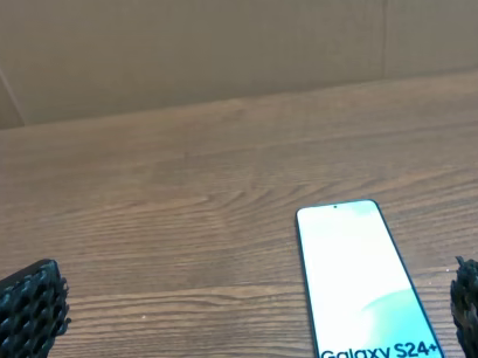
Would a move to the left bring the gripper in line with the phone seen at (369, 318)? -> No.
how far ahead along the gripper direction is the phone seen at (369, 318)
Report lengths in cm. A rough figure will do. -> 11
